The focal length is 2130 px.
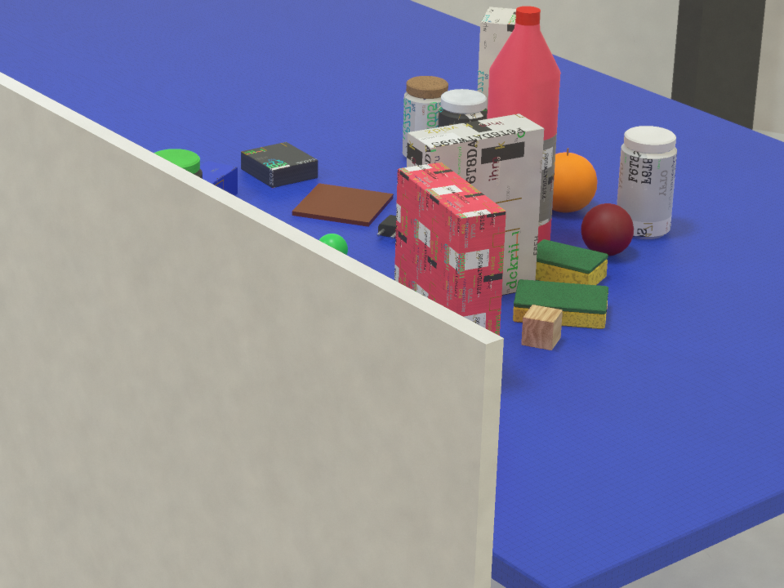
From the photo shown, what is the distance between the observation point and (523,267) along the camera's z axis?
8.466 feet

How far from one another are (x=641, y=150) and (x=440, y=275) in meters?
0.476

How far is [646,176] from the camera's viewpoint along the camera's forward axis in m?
2.711

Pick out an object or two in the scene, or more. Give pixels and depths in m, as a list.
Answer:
- box [450, 242]: 2.304 m

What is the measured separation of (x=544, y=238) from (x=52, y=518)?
705mm

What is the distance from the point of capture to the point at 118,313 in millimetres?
2273

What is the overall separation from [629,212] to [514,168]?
0.914 ft

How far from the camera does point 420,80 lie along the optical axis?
2.962 meters

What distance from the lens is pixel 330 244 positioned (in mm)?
2628

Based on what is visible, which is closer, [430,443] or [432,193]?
[430,443]

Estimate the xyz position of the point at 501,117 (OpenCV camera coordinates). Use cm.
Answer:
(13.1, -21.1, 254.6)

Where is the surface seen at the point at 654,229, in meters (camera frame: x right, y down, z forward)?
(0.338, -0.084, 2.742)

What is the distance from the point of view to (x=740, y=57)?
527.0 cm

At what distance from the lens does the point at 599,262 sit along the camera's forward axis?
2605 mm

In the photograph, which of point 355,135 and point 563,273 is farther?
point 355,135

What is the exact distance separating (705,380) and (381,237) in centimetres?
53.3

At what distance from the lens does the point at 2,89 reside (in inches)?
92.68
